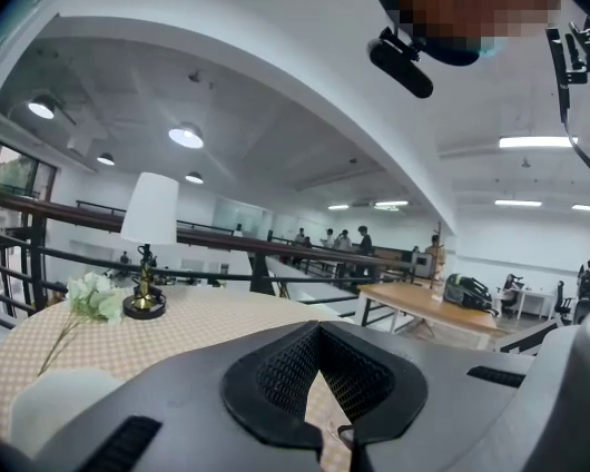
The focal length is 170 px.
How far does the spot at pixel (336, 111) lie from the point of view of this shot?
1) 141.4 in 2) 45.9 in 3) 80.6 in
2
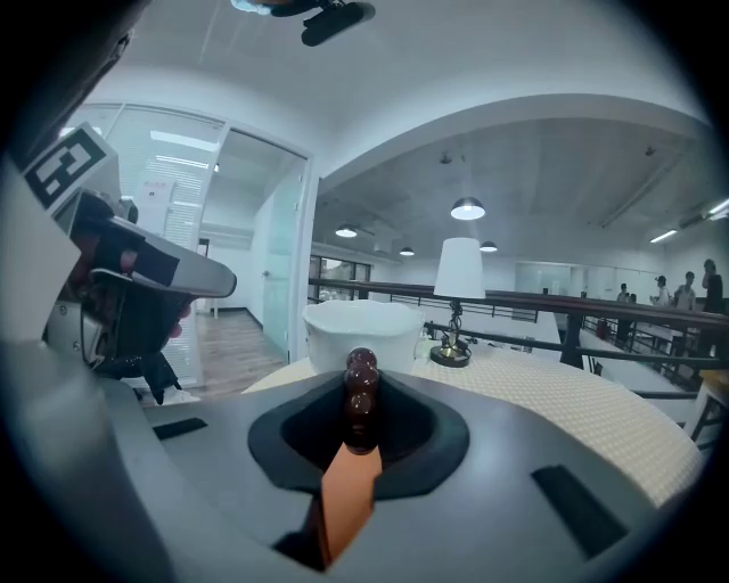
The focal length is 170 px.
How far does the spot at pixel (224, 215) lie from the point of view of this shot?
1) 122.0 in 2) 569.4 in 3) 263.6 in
1
